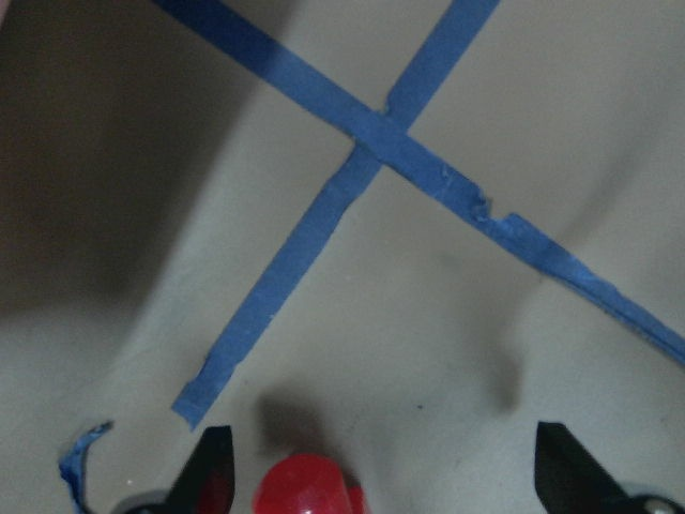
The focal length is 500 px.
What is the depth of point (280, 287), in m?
0.146
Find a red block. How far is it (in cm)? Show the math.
Location: (311, 485)
Endpoints: (260, 483), (346, 483)
Apparent span = 346 − 260 = 86 px
Real span ≈ 2.5 cm
Distance from the camera = focal length × real span ÷ apparent span = 500 × 2.5 ÷ 86 = 14.5 cm
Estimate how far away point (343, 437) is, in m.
0.157
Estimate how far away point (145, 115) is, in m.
0.136
